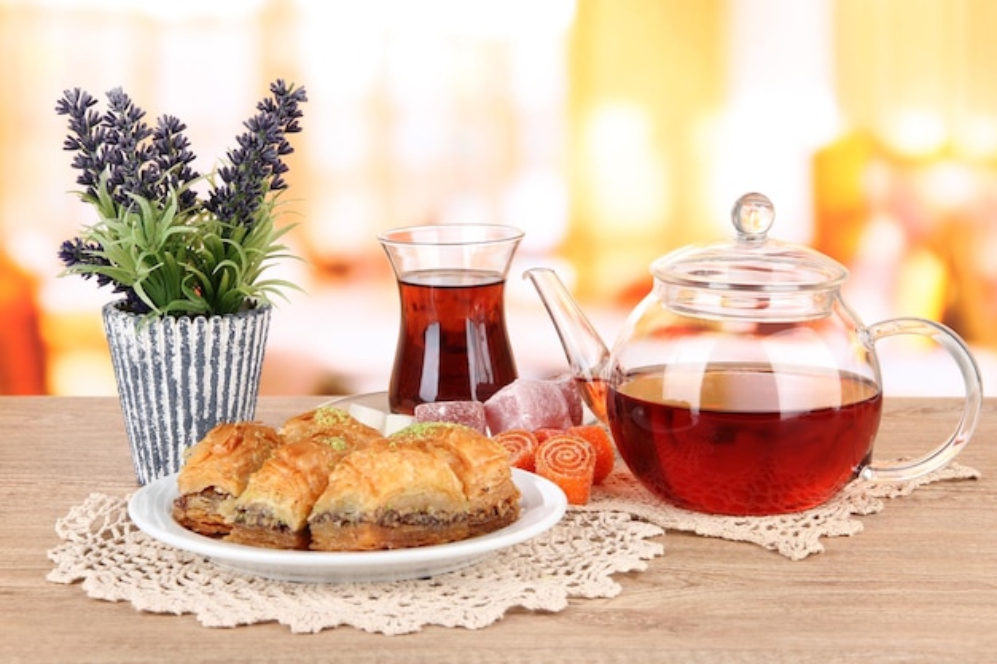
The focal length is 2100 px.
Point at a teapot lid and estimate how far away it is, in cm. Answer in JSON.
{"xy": [750, 258], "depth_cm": 85.1}
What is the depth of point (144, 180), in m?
0.877
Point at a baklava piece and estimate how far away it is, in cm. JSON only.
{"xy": [416, 491], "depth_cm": 76.2}
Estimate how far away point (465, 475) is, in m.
0.777
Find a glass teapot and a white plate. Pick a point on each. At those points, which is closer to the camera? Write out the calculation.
Glass teapot: at (746, 376), depth ≈ 83.8 cm
White plate: at (347, 564), depth ≈ 74.2 cm
Compare the depths: 74.2 < 83.8
Closer: white plate
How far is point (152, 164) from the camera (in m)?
0.888
